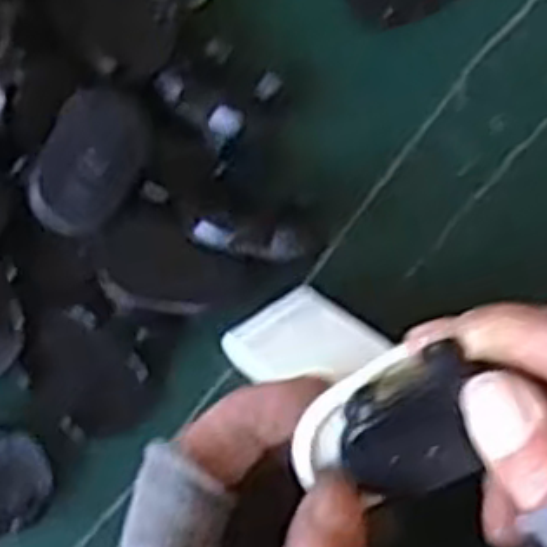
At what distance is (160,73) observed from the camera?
0.353 metres

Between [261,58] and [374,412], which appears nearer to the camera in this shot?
[374,412]

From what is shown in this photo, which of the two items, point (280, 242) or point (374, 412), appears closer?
point (374, 412)

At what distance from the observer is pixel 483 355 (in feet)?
0.886

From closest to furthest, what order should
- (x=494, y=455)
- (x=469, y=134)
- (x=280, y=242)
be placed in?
(x=494, y=455) → (x=280, y=242) → (x=469, y=134)

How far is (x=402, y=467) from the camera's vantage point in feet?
0.907

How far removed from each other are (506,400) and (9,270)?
155 millimetres

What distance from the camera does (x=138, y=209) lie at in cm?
35.1

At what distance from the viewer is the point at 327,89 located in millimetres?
373

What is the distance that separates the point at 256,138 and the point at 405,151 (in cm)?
4.7

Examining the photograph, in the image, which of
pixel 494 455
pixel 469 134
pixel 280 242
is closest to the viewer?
pixel 494 455

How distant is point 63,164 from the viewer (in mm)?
348

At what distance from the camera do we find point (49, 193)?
13.64 inches

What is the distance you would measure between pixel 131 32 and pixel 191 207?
0.188 feet

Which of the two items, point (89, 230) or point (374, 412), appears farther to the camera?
point (89, 230)

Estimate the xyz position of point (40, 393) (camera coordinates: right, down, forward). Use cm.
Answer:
(-6.8, 3.5, 33.4)

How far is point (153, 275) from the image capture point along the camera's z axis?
344 millimetres

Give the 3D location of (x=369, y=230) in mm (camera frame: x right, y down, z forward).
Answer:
(29, -13, 355)

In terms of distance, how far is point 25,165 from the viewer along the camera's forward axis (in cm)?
34.6

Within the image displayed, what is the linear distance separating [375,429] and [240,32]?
6.08 inches

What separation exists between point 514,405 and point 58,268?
14.5 cm

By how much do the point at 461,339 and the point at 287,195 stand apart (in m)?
0.101

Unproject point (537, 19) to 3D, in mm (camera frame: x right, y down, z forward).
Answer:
(84, -80, 382)
